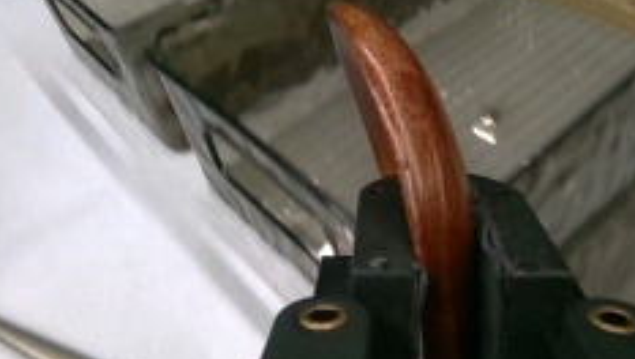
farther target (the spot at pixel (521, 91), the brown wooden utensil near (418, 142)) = The spot at pixel (521, 91)
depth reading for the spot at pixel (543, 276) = 0.068 m
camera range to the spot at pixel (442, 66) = 0.334 m
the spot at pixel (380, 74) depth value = 0.092 m
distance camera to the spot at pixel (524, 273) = 0.068 m
